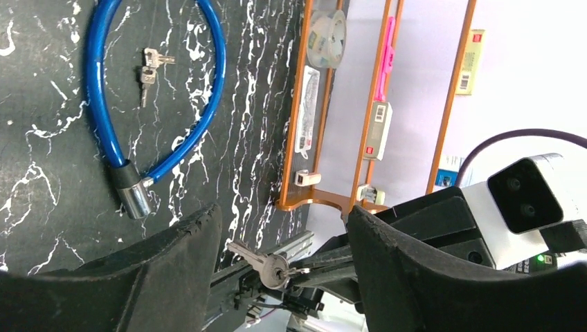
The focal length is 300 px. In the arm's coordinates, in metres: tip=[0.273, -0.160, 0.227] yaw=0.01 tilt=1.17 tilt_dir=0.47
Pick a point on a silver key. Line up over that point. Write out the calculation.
Silver key: pixel (156, 59)
Where the gripper would land: (41, 139)
Gap right in the picture ≈ 0.119 m
Gap up in the picture ≈ 0.048 m
Picture right, in the arm's axes = (cos(yaw), sin(yaw)) = (cos(0.01), sin(0.01)) = (1.000, 0.010)
Picture up, in the arm's axes = (-sin(yaw), cos(yaw)) = (-0.010, 1.000)
Move = gap right * picture right + gap up * picture up = 0.119 * (1.000, 0.010) + 0.048 * (-0.010, 1.000) = (0.119, 0.049) m
New position = tip + move = (0.273, -0.160) + (0.119, 0.049) = (0.392, -0.111) m
Length of the move = sqrt(0.119^2 + 0.049^2) = 0.129 m
Lined up to begin with (within 0.02 m)? 0.129 >= 0.02, so no
